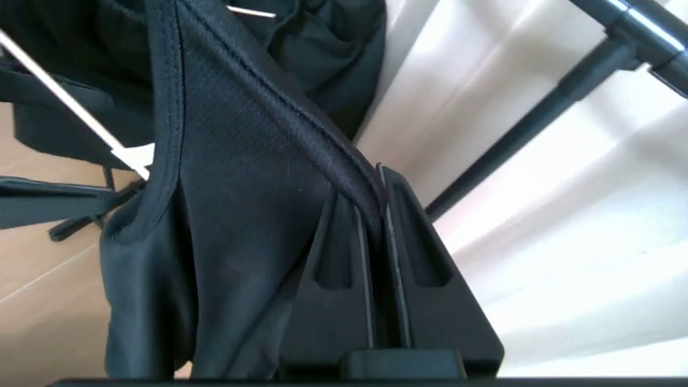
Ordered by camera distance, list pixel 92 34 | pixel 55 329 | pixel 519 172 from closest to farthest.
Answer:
pixel 92 34 < pixel 519 172 < pixel 55 329

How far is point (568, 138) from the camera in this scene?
47.9 cm

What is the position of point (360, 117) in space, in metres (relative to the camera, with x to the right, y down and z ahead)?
(0.035, -0.142, 0.662)

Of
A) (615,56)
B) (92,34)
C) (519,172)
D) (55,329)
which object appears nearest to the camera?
(615,56)

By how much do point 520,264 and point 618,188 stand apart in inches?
9.17

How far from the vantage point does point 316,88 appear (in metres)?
0.594

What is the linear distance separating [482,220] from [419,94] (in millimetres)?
269

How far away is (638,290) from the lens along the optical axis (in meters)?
0.520

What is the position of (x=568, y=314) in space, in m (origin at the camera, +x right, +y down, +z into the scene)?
(0.409, 0.222, 0.623)

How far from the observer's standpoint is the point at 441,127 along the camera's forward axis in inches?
22.62

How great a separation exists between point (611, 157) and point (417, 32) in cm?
31.4

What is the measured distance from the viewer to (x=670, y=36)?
20.6cm

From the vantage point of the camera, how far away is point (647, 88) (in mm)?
395

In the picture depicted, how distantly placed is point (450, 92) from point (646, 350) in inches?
20.60

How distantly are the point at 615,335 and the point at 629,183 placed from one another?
290mm

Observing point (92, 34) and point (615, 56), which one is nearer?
point (615, 56)

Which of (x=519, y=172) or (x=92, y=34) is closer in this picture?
(x=92, y=34)

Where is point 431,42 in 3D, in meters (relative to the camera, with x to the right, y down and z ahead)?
(0.129, -0.217, 0.502)

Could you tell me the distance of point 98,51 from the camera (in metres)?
0.424

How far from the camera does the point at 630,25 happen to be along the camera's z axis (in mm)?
213

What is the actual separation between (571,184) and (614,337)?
11.46 inches

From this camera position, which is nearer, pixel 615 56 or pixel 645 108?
pixel 615 56

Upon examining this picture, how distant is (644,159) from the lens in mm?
436
